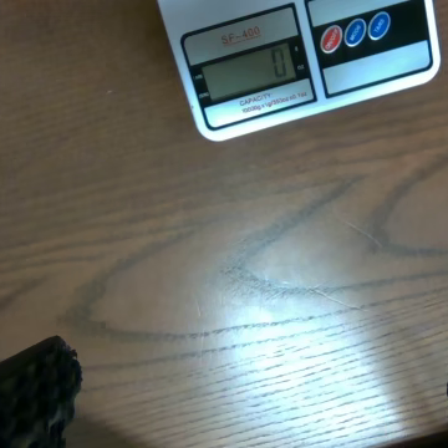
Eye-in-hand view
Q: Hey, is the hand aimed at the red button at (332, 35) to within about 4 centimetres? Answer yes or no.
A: no
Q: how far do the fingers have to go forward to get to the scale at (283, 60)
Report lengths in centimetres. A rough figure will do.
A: approximately 18 centimetres
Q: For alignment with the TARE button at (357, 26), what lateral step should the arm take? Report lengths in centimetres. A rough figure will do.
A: 5 centimetres right
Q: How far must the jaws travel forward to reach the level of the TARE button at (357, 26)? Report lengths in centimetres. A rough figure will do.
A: approximately 19 centimetres
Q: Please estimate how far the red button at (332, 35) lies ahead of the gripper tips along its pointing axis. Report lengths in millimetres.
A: approximately 186 millimetres
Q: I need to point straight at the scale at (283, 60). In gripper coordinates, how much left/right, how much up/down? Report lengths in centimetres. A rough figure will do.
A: 1 centimetre right, then 5 centimetres up
